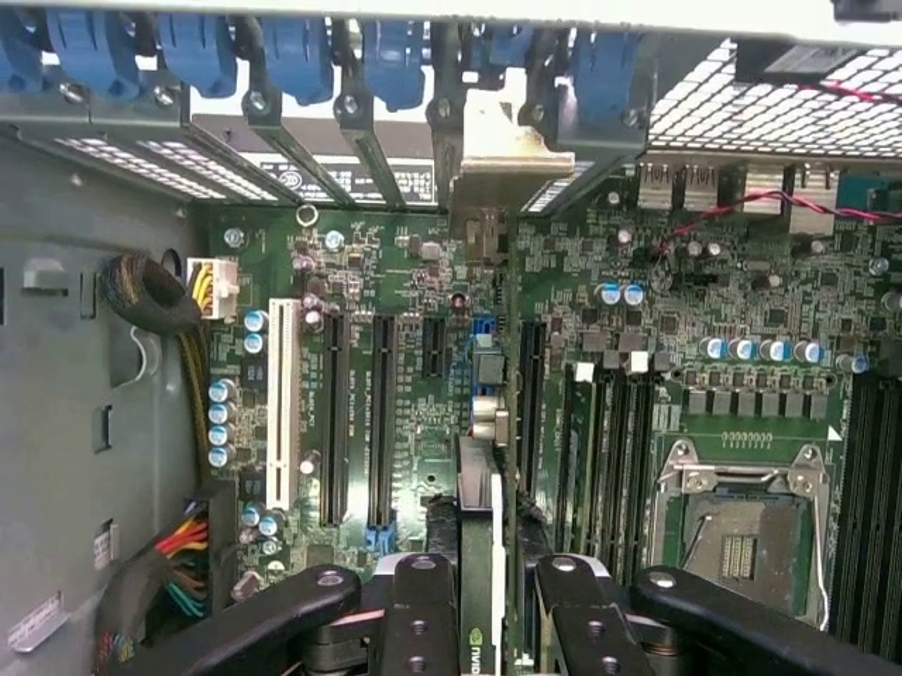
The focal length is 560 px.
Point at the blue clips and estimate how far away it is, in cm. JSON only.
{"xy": [298, 49], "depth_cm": 10.5}
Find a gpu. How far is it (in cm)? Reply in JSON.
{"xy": [481, 516], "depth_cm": 13.2}
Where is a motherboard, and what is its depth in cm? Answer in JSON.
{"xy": [423, 282], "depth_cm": 23.1}
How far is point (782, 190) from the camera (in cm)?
20.4
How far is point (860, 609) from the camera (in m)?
0.242
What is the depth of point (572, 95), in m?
0.120
